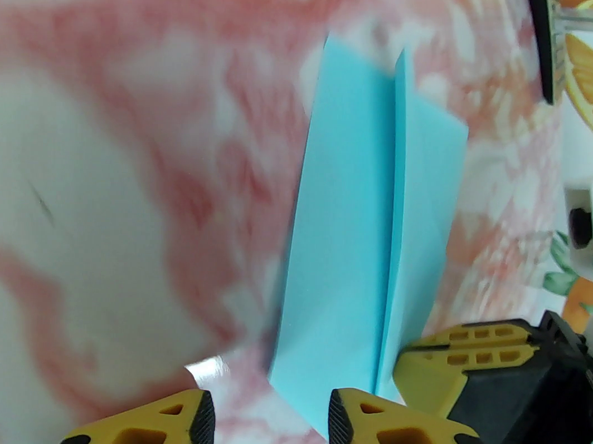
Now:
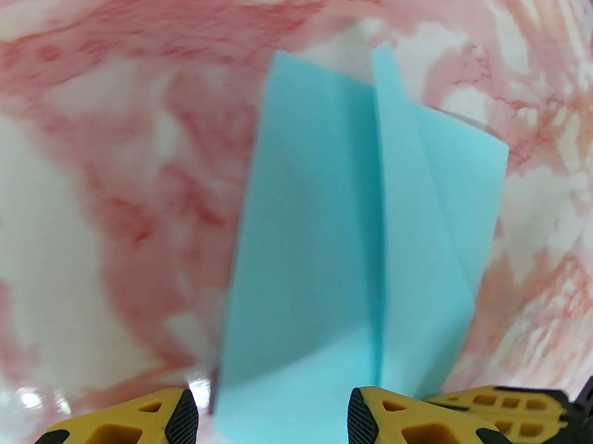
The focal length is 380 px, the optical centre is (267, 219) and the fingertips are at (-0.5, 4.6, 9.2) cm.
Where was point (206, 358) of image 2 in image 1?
[256, 325]
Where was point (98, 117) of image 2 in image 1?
[162, 92]
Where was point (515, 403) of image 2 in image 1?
[486, 333]
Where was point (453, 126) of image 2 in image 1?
[433, 112]
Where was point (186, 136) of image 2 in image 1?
[242, 113]
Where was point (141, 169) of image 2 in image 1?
[203, 147]
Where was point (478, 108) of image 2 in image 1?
[441, 93]
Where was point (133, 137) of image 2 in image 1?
[195, 114]
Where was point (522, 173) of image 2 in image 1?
[469, 147]
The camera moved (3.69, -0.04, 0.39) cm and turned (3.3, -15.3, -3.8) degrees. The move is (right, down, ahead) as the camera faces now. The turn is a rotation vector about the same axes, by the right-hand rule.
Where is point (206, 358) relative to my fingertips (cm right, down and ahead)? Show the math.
Same point in image 1: (256, 325)
Lens distortion: small
Corrected for the turn = (256, 325) rotated by (-3.3, 15.3, 3.8) degrees = (352, 355)
Parallax in x = 352 - 206 = 146 px
Pixels from centre = 352 - 267 = 85 px
Depth = (focal length * move right - pixels from centre * move ahead) / parallax = (380 * 3.69 - 85 * 0.39) / 146 = (1402.2 - 33.15) / 146 = 1369.05 / 146 = 9.4 cm
Right of the camera ≈ -1.6 cm
Down from the camera ≈ 3.6 cm
From the fingertips = (right, down, depth) - fingertips = (-1.6, 3.6, 9.4) - (-0.5, 4.6, 9.2) = (-1.1, -1.0, 0.2) cm
Would closing now pinch that exact spot? maybe
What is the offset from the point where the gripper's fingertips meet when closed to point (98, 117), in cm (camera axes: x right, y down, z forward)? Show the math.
Same point in image 1: (162, 92)
Lens distortion: small
Corrected for the turn = (162, 92) rotated by (-3.3, 15.3, 3.8) degrees = (274, 117)
Parallax in x = 274 - 98 = 176 px
Pixels from centre = 274 - 267 = 7 px
Depth = (focal length * move right - pixels from centre * move ahead) / parallax = (380 * 3.69 - 7 * 0.39) / 176 = (1402.2 - 2.73) / 176 = 1399.47 / 176 = 8.0 cm
Right of the camera ≈ -4.0 cm
Down from the camera ≈ -2.4 cm
From the fingertips = (right, down, depth) - fingertips = (-4.0, -2.4, 8.0) - (-0.5, 4.6, 9.2) = (-3.5, -7.0, -1.2) cm
Would closing now pinch that exact spot? no
